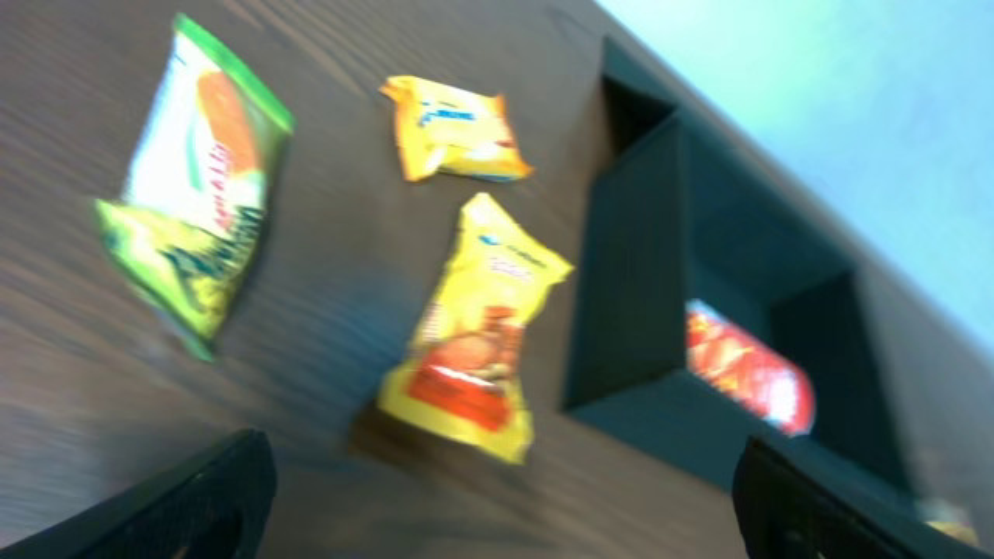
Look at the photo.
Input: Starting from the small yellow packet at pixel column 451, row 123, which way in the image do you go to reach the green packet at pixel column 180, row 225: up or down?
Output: Down
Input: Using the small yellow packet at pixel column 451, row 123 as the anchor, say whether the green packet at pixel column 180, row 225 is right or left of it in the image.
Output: Left
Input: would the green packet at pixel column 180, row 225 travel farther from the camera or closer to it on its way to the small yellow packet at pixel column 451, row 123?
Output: Farther
